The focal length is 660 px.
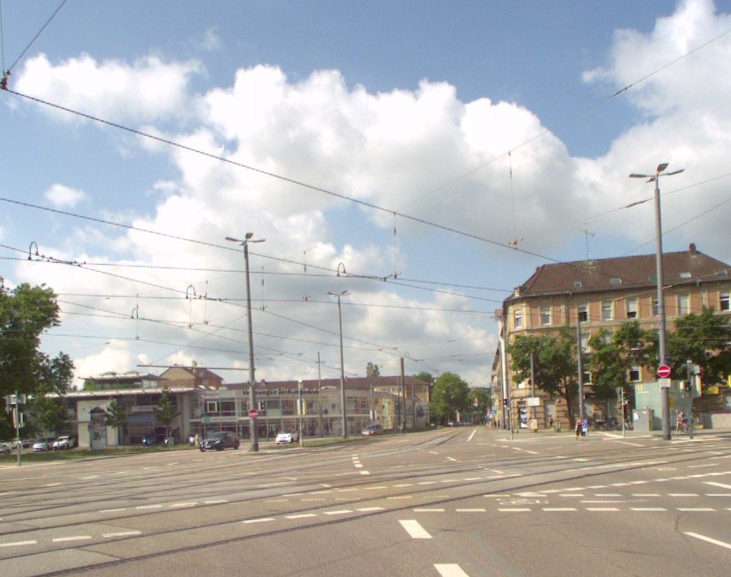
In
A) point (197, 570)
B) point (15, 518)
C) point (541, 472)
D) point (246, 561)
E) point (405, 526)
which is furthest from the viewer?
point (541, 472)

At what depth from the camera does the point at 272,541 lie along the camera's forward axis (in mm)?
7746

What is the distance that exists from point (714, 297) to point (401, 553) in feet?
258

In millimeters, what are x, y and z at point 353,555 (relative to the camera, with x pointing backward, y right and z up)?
(-6941, -144, -2910)

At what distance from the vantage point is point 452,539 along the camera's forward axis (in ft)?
25.7

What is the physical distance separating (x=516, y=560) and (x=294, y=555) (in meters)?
2.40

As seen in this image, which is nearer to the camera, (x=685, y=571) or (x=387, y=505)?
(x=685, y=571)

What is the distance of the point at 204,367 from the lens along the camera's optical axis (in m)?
42.6

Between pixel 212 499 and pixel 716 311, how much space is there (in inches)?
2621

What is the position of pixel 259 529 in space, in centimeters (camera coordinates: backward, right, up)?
(-879, -150, -334)

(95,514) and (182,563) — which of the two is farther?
(95,514)

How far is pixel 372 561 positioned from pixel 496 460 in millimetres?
17391

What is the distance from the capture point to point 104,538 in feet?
27.2

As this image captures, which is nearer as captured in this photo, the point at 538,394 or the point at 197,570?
the point at 197,570

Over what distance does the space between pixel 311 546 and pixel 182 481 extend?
464 inches

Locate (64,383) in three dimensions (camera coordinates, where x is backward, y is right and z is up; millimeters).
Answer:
(-63357, -30399, -9221)

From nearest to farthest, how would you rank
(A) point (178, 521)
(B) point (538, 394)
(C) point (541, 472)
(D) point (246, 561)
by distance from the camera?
(D) point (246, 561), (A) point (178, 521), (C) point (541, 472), (B) point (538, 394)

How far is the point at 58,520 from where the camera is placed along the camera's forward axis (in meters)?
10.3

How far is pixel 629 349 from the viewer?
73.1 meters

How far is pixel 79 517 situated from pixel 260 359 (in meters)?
31.8

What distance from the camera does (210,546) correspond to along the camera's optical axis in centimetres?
748

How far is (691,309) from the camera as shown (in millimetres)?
76875

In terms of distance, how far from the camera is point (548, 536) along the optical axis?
813 centimetres
